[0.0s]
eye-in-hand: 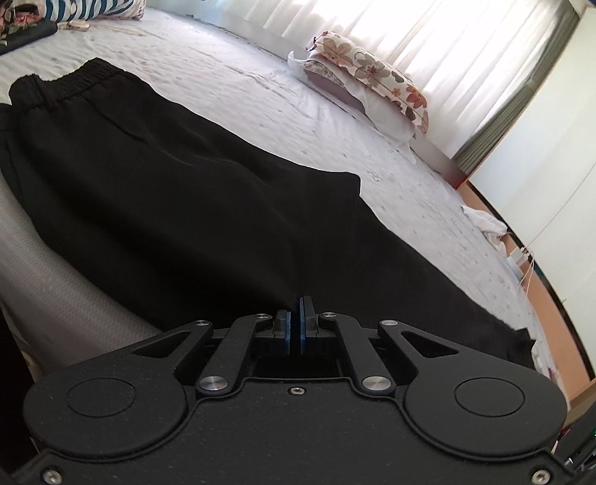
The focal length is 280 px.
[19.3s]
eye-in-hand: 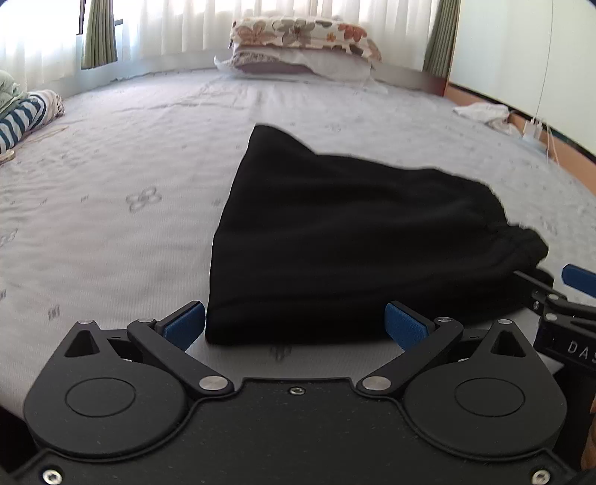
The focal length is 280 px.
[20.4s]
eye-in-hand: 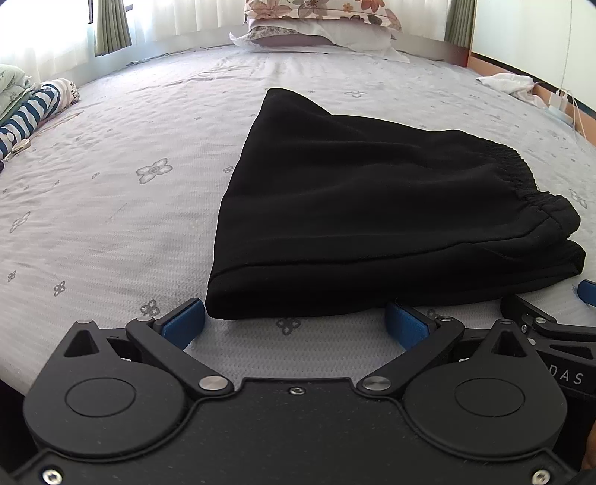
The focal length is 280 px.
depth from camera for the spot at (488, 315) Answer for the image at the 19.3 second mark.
~17.9 centimeters.
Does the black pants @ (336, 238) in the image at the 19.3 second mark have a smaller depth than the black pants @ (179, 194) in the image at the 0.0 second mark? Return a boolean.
False
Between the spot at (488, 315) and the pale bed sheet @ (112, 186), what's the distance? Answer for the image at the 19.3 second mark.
~41.6 centimeters.
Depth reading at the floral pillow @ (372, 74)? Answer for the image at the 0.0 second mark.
~114.7 centimeters.
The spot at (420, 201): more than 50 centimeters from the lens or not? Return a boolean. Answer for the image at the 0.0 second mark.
True
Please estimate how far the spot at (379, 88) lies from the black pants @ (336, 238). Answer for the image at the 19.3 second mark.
~128.4 centimeters.
